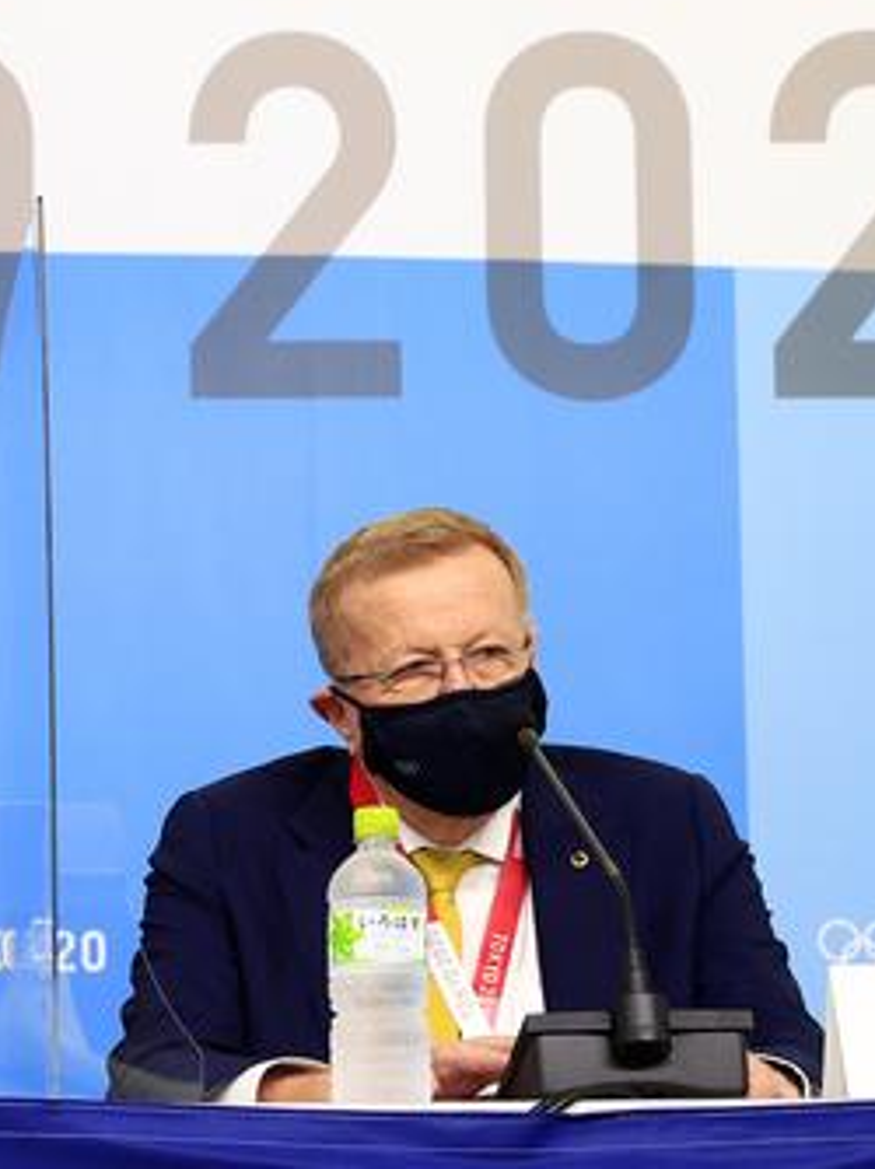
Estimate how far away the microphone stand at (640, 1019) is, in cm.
418.8
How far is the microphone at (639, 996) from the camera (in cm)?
416.5
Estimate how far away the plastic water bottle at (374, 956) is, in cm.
434.2
